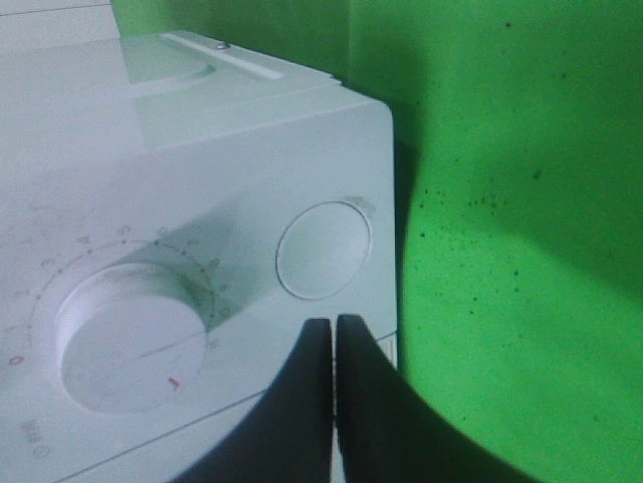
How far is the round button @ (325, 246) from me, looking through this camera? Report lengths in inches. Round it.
about 6 in
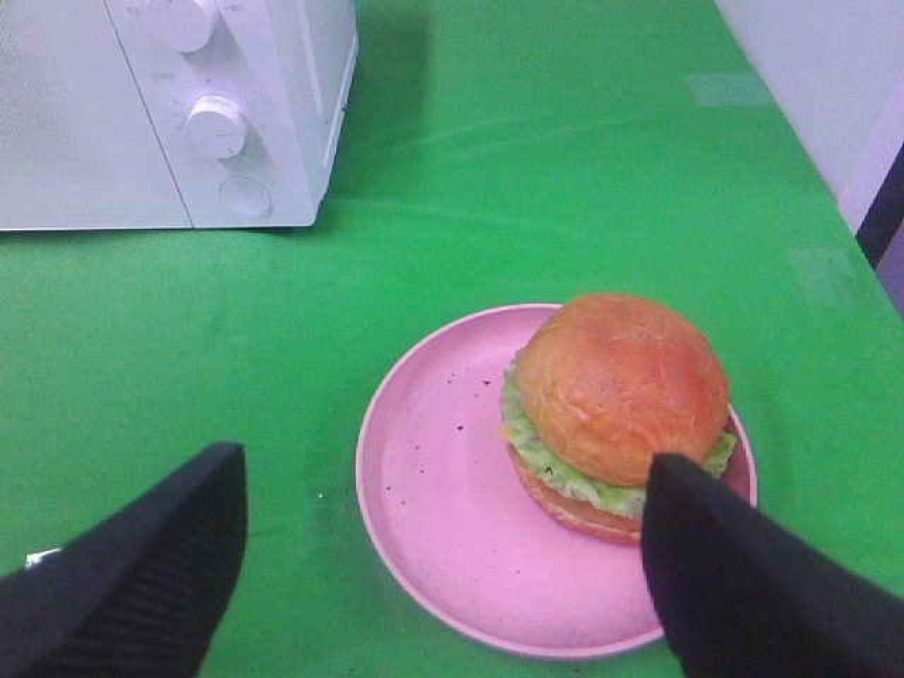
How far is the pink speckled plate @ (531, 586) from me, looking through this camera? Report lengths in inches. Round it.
about 14 in
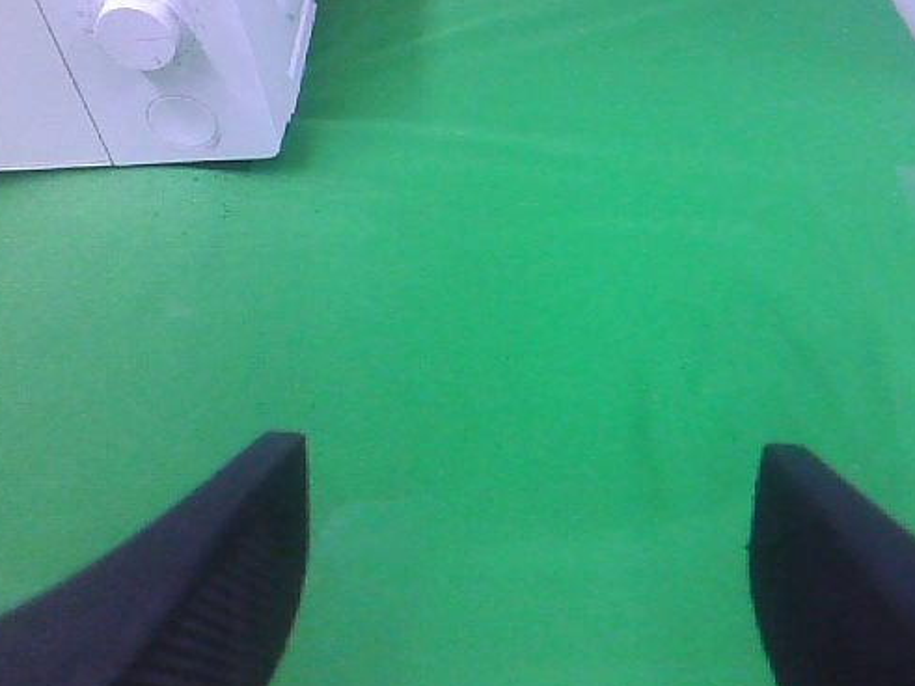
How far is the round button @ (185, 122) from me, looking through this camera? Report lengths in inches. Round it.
about 20 in
